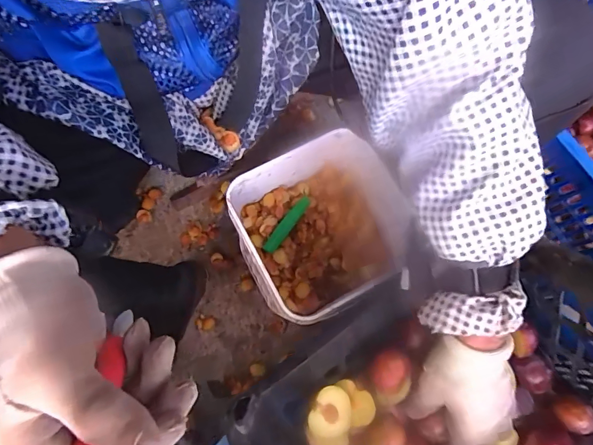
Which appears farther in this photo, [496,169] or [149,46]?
[149,46]

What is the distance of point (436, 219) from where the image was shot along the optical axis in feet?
1.07

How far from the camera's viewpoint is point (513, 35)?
0.26 metres

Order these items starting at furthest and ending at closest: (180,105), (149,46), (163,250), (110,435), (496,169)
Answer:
(163,250) > (180,105) > (149,46) > (496,169) > (110,435)

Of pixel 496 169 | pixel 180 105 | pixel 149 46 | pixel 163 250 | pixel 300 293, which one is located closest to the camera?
pixel 496 169

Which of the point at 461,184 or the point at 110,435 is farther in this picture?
the point at 461,184

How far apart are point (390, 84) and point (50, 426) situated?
28.7cm

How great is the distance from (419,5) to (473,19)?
3.9 centimetres

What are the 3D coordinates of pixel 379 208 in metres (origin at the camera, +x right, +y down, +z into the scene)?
(0.129, -0.022, 0.604)

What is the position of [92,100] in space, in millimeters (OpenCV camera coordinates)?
(-204, -121, 382)

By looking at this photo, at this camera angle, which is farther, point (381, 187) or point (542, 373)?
point (381, 187)

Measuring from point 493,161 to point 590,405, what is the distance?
0.33 m

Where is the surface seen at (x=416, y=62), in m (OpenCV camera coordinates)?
(0.079, -0.105, 0.258)

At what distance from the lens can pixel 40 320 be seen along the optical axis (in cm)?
18.6

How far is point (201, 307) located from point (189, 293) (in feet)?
0.11

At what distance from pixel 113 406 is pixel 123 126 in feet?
0.97

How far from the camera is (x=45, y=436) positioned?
17.6cm

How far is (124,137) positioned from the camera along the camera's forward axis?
388 mm

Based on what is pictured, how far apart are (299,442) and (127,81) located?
405 millimetres

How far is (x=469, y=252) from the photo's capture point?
0.32 meters

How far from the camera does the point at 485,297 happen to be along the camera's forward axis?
323mm

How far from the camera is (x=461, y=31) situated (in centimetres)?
24.6

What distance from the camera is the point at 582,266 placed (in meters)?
0.37
